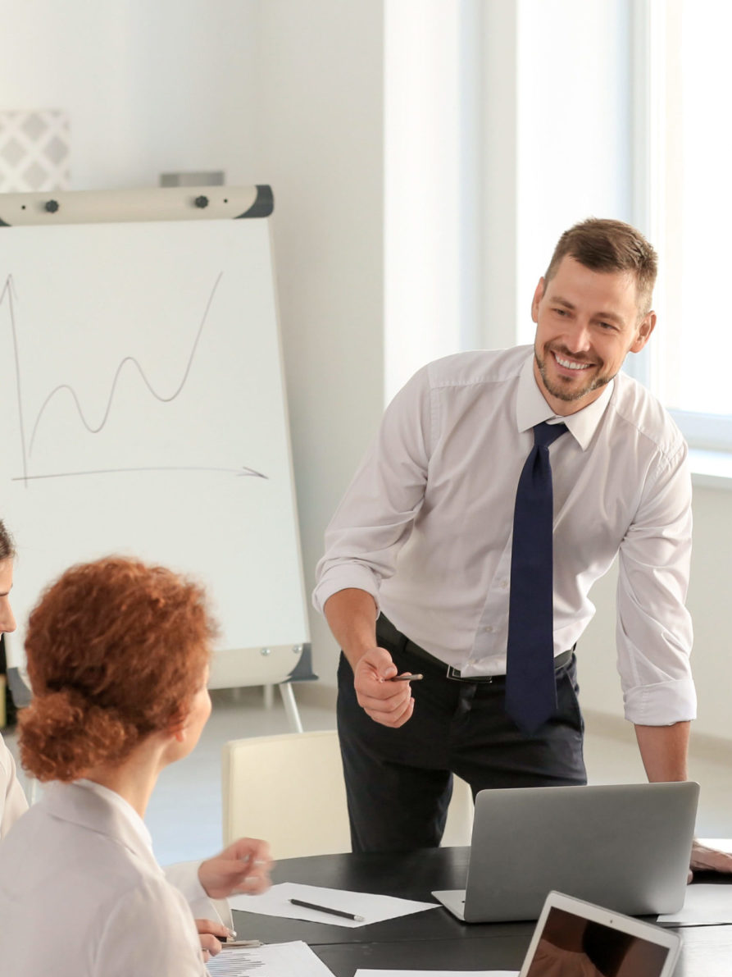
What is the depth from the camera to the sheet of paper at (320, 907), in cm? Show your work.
Edges: (229, 899), (437, 904)
Actual size across the view ≈ 27.0 cm
Apparent size = √((437 − 229)² + (904 − 899)²) = 208 px
Focal length ≈ 3600 px
Depth = focal length × actual size / apparent size = 3600 × 27.0 / 208 = 467.3 cm
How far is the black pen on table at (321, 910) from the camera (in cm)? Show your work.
Edges: (289, 900), (363, 919)
Actual size across the view ≈ 9.9 cm
Apparent size = √((363 − 289)² + (919 − 900)²) = 76 px
Depth = focal length × actual size / apparent size = 3600 × 9.9 / 76 = 468.9 cm
